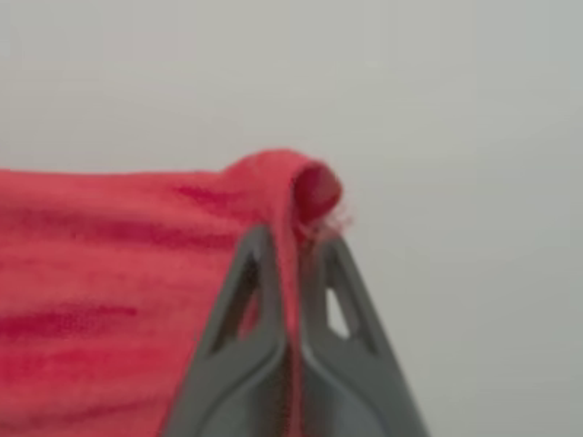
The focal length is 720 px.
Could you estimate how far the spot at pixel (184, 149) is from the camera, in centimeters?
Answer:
39.2
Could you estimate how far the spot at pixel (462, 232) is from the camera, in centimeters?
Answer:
41.5
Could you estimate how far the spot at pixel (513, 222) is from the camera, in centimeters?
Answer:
41.5
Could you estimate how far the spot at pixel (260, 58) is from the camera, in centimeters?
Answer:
36.8
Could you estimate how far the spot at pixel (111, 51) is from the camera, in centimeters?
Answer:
36.7
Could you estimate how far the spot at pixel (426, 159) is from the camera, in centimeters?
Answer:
39.3
